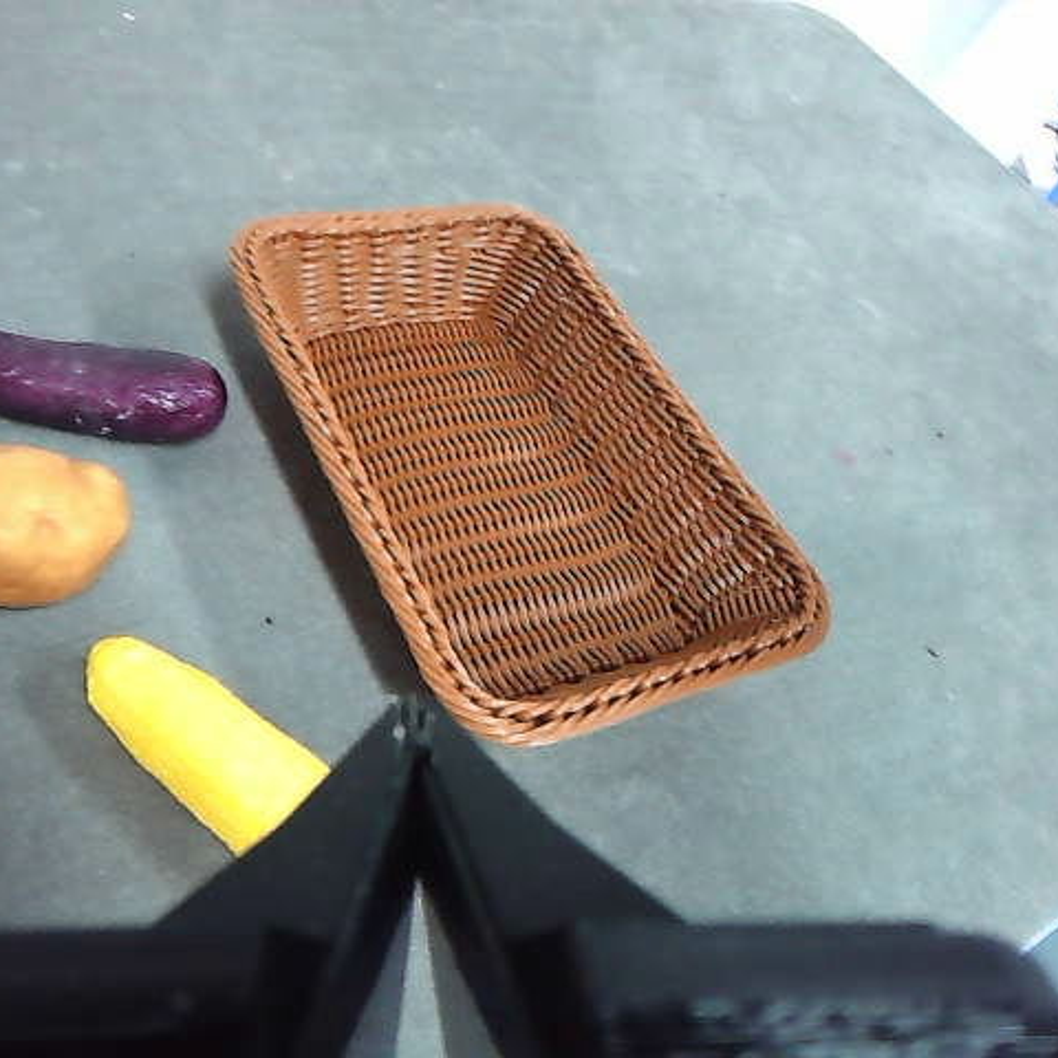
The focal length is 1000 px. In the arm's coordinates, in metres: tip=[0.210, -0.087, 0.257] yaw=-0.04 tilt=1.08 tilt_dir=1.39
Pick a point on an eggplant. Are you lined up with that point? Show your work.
Eggplant: at (47, 382)
Where the gripper would land, going straight down: below the picture
Offset right in the picture ≈ -0.112 m
Offset up in the picture ≈ 0.267 m
Picture right, in the arm's axes = (cos(yaw), sin(yaw)) = (cos(-0.04), sin(-0.04)) = (0.999, -0.040)
Picture up, in the arm's axes = (-sin(yaw), cos(yaw)) = (0.040, 0.999)
Move = offset right × picture right + offset up × picture up = -0.112 × (0.999, -0.040) + 0.267 × (0.040, 0.999) = (-0.101, 0.271) m
Goal = tip + move = (0.210, -0.087) + (-0.101, 0.271) = (0.109, 0.184) m
Length of the move = √((-0.101)² + 0.271²) = 0.289 m
Lined up (within 0.02 m)? 0.289 ≥ 0.02, so no
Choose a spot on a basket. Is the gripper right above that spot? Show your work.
Basket: at (512, 483)
Where the gripper would land, going straight down: below the picture
Offset right in the picture ≈ 0.112 m
Offset up in the picture ≈ 0.282 m
Picture right, in the arm's axes = (cos(yaw), sin(yaw)) = (cos(-0.04), sin(-0.04)) = (0.999, -0.040)
Picture up, in the arm's axes = (-sin(yaw), cos(yaw)) = (0.040, 0.999)
Move = offset right × picture right + offset up × picture up = 0.112 × (0.999, -0.040) + 0.282 × (0.040, 0.999) = (0.123, 0.277) m
Goal = tip + move = (0.210, -0.087) + (0.123, 0.277) = (0.333, 0.190) m
Length of the move = √(0.123² + 0.277²) = 0.303 m
Lined up (within 0.02 m)? 0.303 ≥ 0.02, so no
